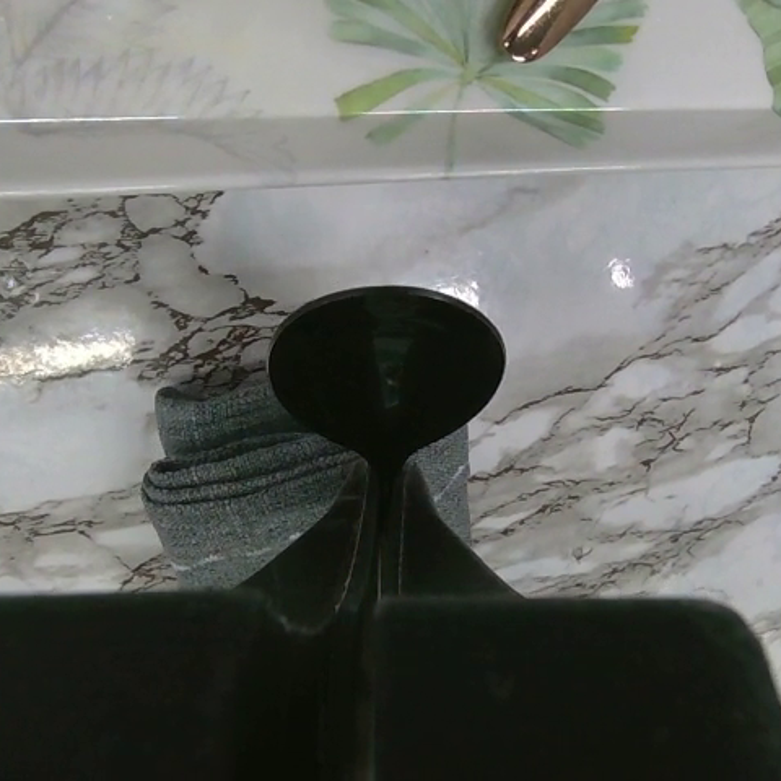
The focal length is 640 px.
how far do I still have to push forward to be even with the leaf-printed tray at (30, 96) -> 4.4 cm
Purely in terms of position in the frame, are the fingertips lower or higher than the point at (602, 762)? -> higher
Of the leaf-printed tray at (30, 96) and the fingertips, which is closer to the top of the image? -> the leaf-printed tray at (30, 96)
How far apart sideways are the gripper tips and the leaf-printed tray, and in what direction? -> 7.1 cm left
